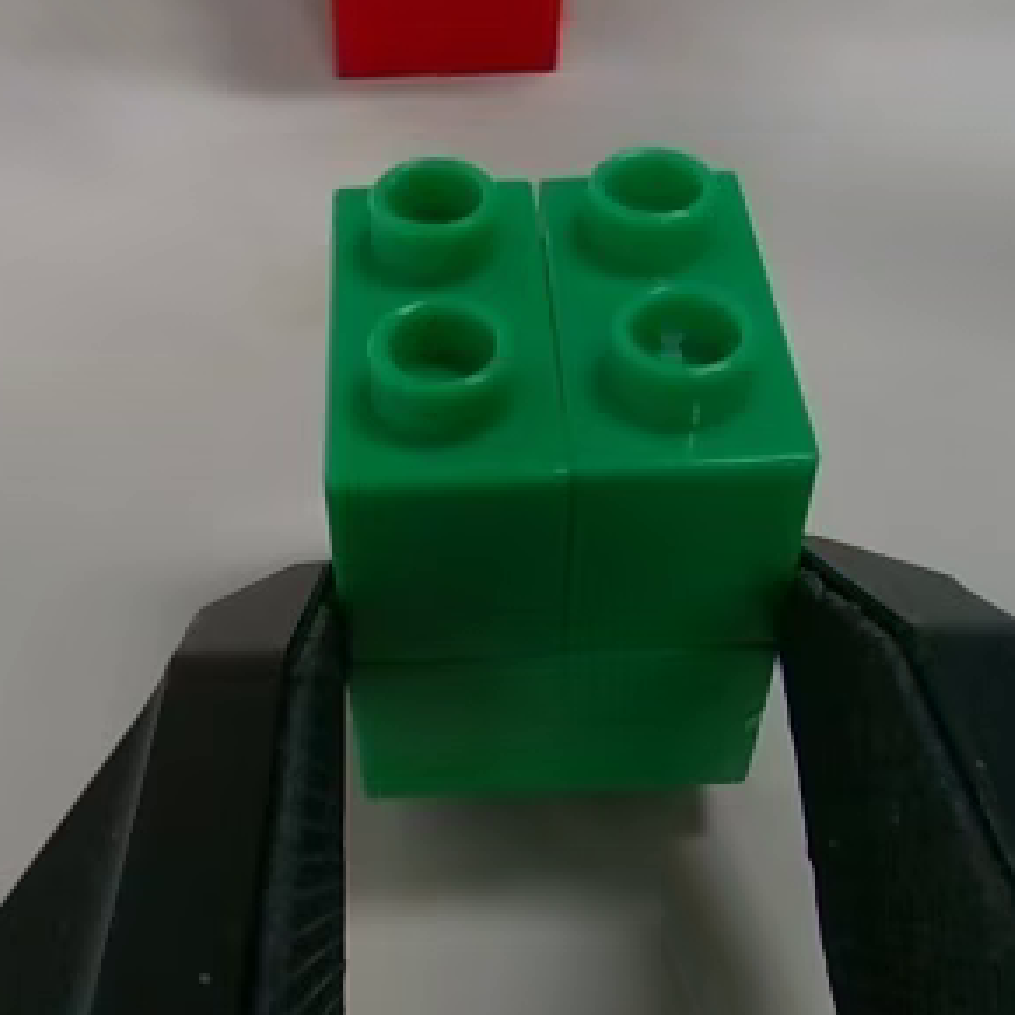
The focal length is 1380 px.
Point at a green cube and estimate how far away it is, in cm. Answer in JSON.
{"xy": [449, 446], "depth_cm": 8.9}
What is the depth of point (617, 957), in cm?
9.9
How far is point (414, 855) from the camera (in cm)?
10.2
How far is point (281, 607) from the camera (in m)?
0.09
